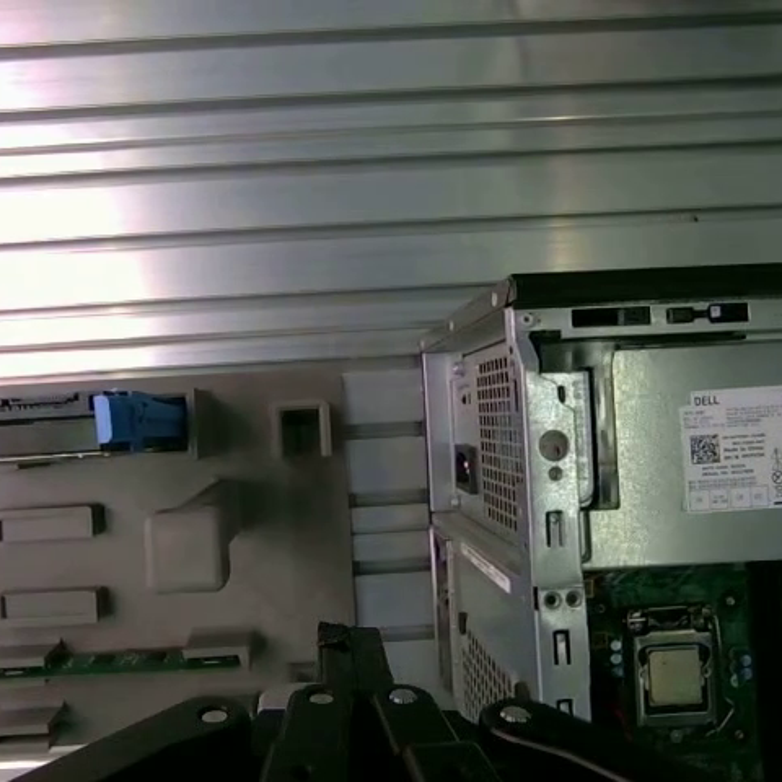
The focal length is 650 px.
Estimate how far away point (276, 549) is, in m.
0.37
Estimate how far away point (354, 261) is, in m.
0.38
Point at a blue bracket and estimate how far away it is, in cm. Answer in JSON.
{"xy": [132, 419], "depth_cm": 23.1}
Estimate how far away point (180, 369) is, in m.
0.38
